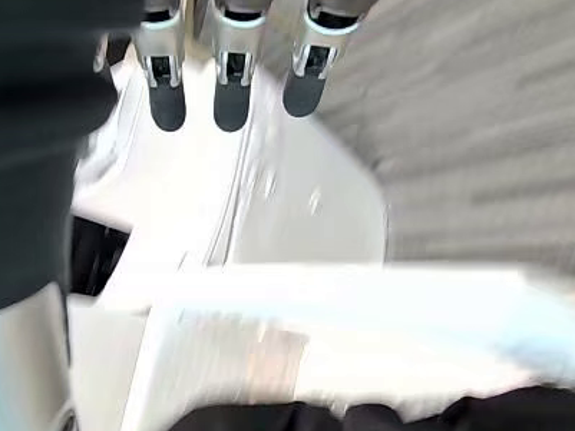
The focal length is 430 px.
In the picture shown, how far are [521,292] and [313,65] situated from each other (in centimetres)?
12.2

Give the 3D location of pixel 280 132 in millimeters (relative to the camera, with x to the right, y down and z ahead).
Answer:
(-13, -131, 696)

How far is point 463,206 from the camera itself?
2.833 feet

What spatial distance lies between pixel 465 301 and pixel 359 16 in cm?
13.3

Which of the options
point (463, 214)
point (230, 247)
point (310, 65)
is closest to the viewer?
point (310, 65)

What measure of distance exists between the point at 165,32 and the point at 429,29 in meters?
0.988

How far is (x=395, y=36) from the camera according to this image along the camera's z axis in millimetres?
1052

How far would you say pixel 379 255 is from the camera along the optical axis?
95.8 centimetres

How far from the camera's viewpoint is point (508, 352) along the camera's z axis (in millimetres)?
205

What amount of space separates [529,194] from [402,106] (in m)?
0.331

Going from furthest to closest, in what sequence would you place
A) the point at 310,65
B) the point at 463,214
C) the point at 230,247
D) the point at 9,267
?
the point at 463,214
the point at 230,247
the point at 310,65
the point at 9,267

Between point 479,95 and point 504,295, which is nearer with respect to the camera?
point 504,295

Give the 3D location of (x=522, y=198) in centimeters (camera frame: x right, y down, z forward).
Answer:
(37.7, -2.6, 79.1)

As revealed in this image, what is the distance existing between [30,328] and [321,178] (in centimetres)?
73.9

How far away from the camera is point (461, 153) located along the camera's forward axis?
88.8cm

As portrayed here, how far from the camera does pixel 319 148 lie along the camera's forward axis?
0.783 m

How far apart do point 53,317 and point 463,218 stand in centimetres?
86.7

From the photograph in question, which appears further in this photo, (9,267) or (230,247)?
(230,247)

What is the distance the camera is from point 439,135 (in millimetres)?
926

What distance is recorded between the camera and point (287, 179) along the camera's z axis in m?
0.712

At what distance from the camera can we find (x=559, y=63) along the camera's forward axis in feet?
2.589

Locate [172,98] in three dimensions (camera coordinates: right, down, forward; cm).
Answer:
(-4.0, -4.2, 15.0)

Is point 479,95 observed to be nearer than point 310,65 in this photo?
No
